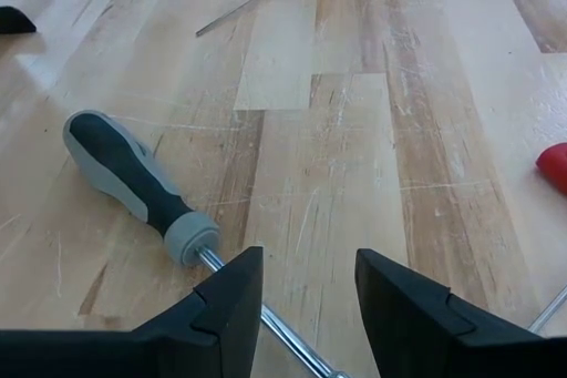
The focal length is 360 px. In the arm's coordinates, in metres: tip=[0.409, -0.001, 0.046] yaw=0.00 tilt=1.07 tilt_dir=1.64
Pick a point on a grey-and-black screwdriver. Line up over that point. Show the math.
Grey-and-black screwdriver: at (132, 183)
Where the gripper would land: (316, 317)
Error right in the image: about -0.075 m
Error up in the image: about 0.050 m
Image right, in the arm's axes = (cos(yaw), sin(yaw)) = (cos(0.00), sin(0.00)) = (1.000, 0.000)
Image up, in the arm's axes = (-sin(yaw), cos(yaw)) = (0.000, 1.000)
Move = error right * image right + error up * image up = -0.075 * (1.000, 0.000) + 0.050 * (0.000, 1.000) = (-0.075, 0.050) m
Goal = tip + move = (0.409, -0.001) + (-0.075, 0.050) = (0.334, 0.049) m
Distance to move = sqrt((-0.075)^2 + 0.050^2) = 0.090 m
Lined up already (within 0.02 m)? 0.090 >= 0.02, so no
